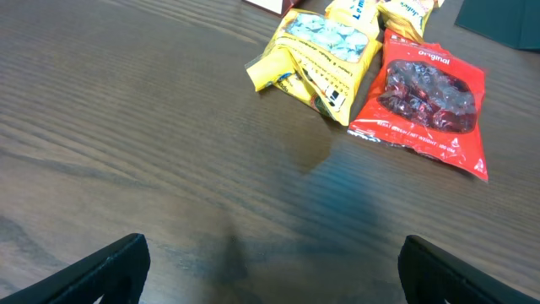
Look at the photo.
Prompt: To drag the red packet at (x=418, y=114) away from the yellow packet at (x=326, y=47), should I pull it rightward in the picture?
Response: yes

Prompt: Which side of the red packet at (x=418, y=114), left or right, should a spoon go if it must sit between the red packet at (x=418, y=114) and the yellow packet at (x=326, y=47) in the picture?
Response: left

